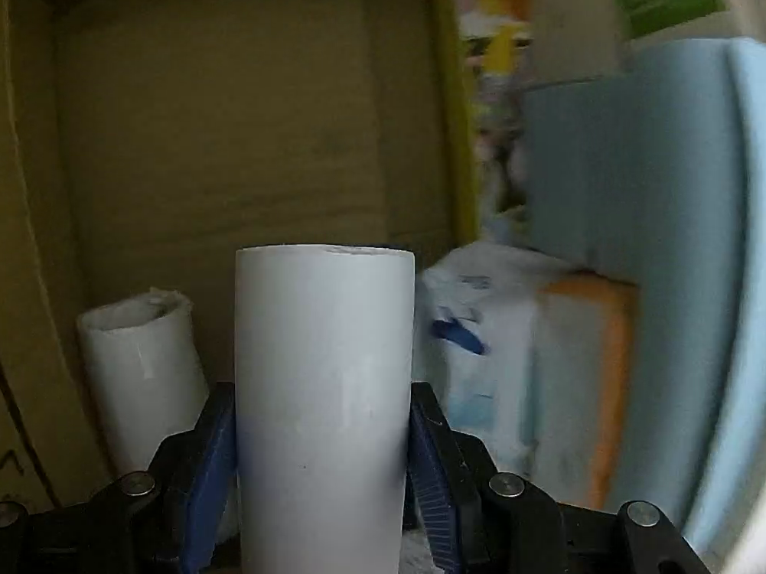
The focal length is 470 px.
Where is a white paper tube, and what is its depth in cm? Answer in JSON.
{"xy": [324, 423], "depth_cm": 9.5}
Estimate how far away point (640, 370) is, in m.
0.099
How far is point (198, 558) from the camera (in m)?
0.070
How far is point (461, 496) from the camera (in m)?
0.076
